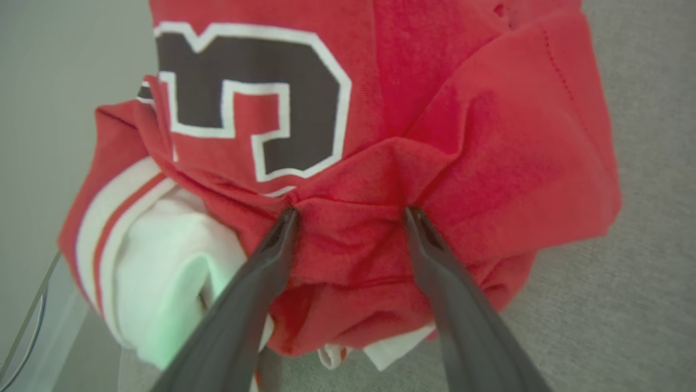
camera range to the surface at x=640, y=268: 10.4 cm
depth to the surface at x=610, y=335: 10.2 cm
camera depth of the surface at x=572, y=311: 10.6 cm
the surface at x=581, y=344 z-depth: 10.3 cm
